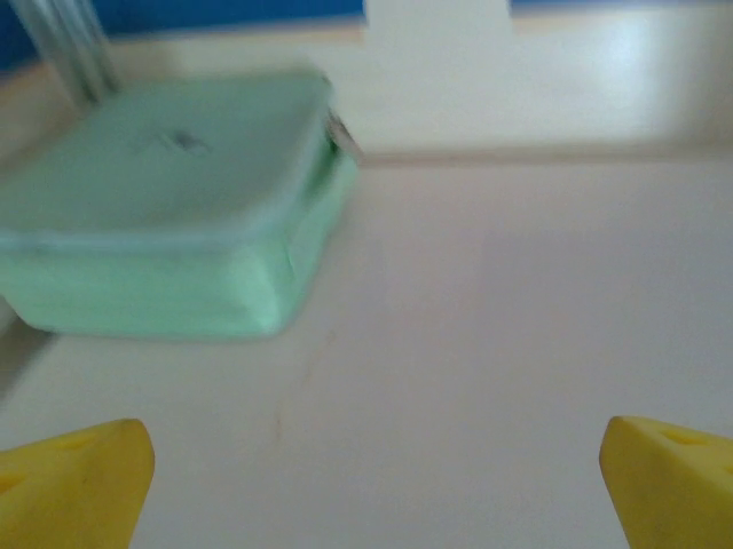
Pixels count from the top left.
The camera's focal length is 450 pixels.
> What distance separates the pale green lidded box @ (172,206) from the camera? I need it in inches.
It's 10.7 inches away.
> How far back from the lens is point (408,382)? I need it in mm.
Approximately 269 millimetres.
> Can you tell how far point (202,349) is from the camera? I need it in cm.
About 30.2 centimetres from the camera.
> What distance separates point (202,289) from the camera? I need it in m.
0.275 metres from the camera.
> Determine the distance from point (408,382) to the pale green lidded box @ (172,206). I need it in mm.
Close to 178 millimetres.
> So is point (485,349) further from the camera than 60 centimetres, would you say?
no
